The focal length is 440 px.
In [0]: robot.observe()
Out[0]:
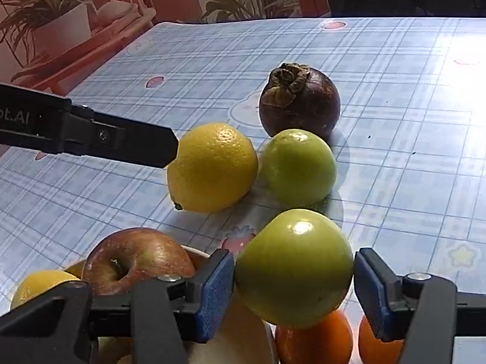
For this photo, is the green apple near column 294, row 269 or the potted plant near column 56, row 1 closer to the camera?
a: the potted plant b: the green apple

b

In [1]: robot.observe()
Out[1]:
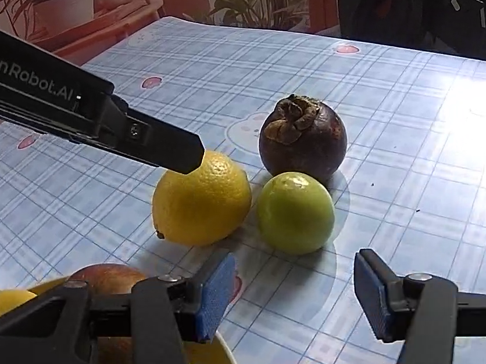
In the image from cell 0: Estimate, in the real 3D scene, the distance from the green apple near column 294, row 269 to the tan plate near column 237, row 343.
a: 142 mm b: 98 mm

b

